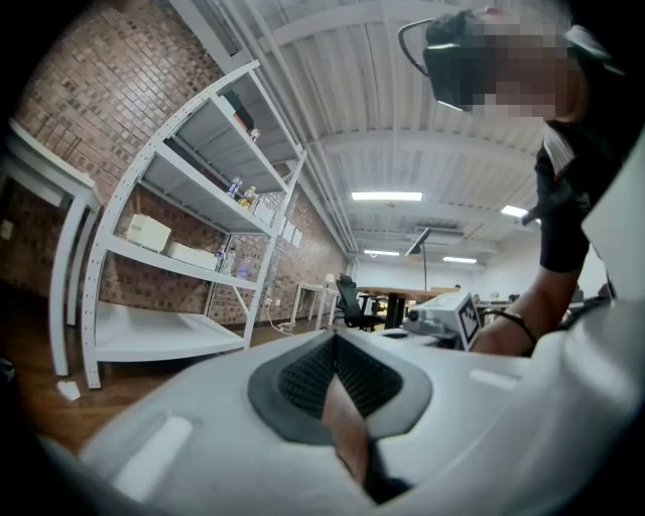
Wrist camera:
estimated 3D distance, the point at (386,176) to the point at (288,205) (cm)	193.7
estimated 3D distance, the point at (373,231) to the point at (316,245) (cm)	216.5
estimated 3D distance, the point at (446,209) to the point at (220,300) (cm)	439.7
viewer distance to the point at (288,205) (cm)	231.1
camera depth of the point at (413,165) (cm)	220.3
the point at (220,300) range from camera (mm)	1313
